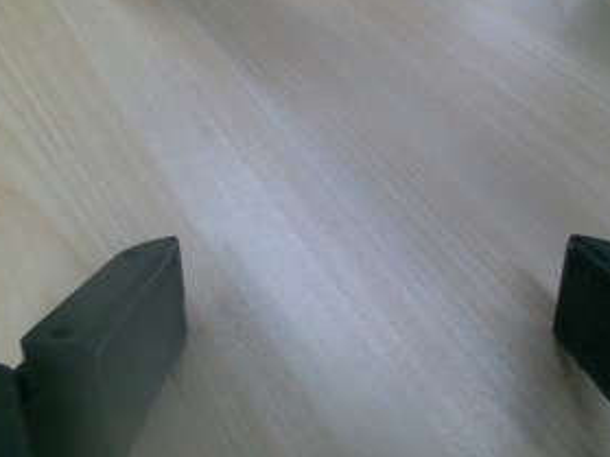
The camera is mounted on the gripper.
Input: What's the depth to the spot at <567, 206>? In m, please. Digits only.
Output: 0.115
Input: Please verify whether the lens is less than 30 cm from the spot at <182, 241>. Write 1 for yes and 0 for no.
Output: 1
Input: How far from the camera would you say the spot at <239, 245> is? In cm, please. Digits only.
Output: 11.4
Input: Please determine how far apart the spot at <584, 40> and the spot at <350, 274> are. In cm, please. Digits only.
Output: 10.8
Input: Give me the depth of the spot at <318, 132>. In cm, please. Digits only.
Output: 13.0
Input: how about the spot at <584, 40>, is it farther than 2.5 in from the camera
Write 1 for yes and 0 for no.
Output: 1
